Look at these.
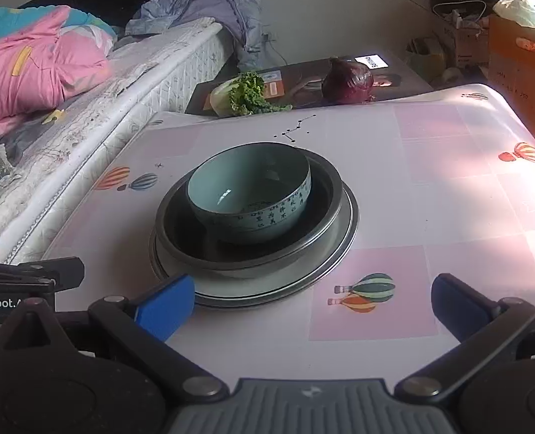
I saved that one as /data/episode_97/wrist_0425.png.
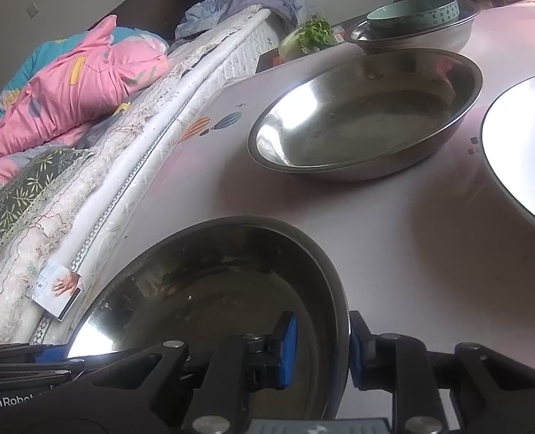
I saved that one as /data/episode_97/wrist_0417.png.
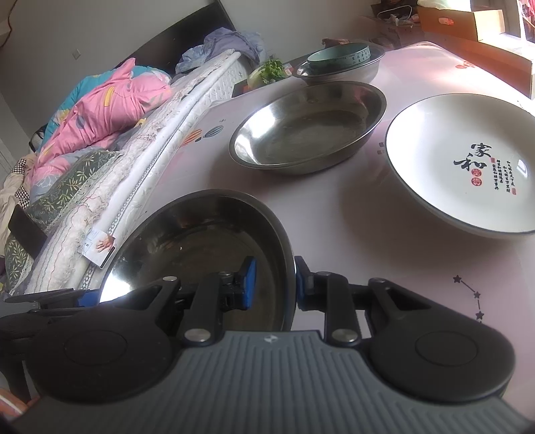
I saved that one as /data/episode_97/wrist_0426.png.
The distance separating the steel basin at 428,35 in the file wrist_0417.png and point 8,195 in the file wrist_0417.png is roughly 623 millimetres.
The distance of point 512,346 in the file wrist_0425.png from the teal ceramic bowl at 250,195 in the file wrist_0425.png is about 329 millimetres.
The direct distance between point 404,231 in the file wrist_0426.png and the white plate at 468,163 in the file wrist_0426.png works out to 92 millimetres.
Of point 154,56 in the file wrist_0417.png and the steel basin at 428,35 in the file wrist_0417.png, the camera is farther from point 154,56 in the file wrist_0417.png.
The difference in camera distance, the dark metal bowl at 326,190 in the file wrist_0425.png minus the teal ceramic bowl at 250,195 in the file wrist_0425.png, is -57 millimetres.
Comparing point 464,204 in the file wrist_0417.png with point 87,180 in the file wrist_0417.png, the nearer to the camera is point 464,204 in the file wrist_0417.png.
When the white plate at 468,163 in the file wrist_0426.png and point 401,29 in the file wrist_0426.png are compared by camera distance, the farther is point 401,29 in the file wrist_0426.png.
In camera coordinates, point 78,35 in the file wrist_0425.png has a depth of 924 millimetres.
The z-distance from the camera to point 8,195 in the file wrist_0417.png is 477 millimetres.
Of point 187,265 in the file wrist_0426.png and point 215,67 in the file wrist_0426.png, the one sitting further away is point 215,67 in the file wrist_0426.png.
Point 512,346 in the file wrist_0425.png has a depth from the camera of 65 millimetres.
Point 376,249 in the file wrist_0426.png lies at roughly 167 millimetres from the camera.
